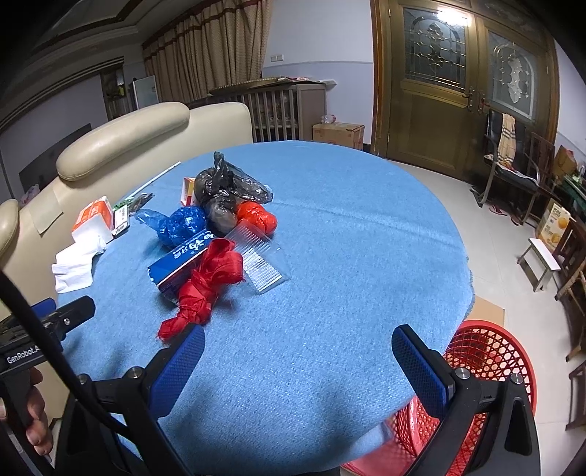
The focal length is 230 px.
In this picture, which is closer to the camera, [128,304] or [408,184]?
[128,304]

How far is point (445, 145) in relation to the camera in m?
1.877

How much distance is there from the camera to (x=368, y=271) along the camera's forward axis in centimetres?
27.4

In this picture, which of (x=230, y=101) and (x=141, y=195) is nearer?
(x=141, y=195)

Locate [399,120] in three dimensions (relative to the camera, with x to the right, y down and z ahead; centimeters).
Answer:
(115.0, -153.1, 197.7)

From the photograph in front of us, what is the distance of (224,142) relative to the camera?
2.857 feet

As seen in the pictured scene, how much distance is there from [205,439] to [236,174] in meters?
0.348

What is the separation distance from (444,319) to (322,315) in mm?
145

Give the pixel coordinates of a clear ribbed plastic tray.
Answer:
[260, 260]

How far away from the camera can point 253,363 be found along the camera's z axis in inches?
7.79

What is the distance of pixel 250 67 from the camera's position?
84.78 inches

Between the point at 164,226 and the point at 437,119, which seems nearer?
the point at 164,226

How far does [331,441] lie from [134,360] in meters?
0.226

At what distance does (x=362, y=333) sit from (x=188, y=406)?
188 millimetres

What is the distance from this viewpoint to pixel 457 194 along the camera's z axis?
171.2 cm

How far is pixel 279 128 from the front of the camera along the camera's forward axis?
6.597ft

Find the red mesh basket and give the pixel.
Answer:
(491, 351)

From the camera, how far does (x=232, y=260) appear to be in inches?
7.84

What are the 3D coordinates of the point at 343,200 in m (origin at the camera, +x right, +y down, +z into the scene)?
(0.089, -0.108, 0.407)
